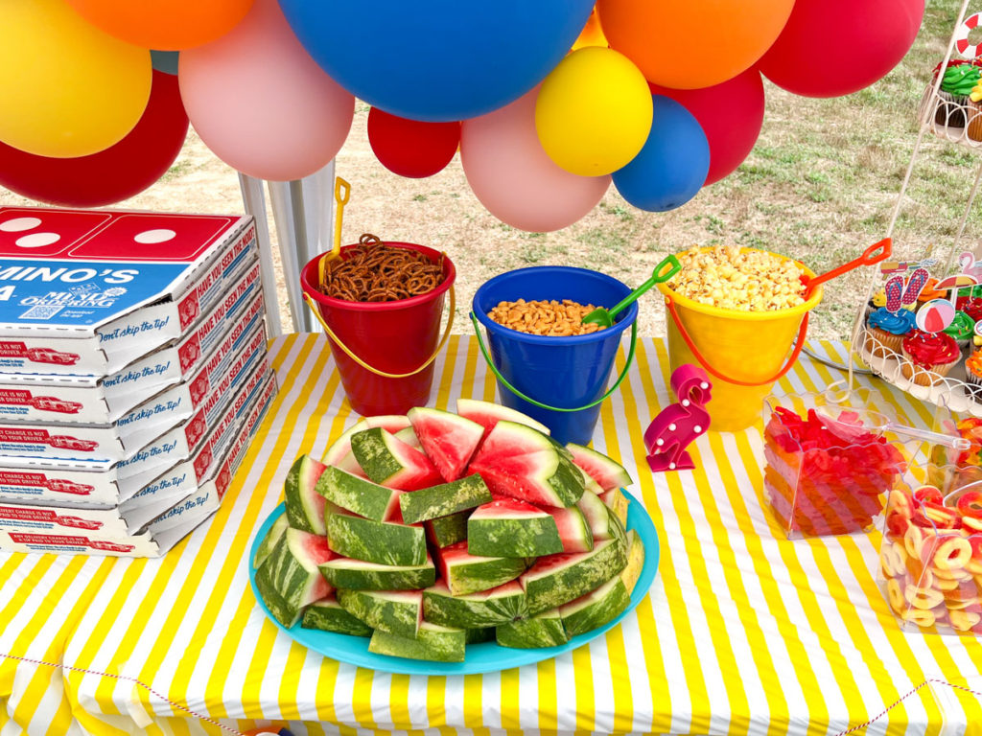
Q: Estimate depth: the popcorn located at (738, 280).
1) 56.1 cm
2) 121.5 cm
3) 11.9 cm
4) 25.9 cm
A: 2) 121.5 cm
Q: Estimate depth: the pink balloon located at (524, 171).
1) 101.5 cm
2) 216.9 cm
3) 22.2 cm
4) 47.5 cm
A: 1) 101.5 cm
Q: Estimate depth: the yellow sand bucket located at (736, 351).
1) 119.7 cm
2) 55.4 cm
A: 1) 119.7 cm
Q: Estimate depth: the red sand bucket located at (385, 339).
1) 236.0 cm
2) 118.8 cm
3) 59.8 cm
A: 2) 118.8 cm
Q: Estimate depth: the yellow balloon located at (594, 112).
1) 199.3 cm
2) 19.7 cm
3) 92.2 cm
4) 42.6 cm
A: 3) 92.2 cm
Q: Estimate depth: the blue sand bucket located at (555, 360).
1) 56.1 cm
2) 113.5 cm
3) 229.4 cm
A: 2) 113.5 cm
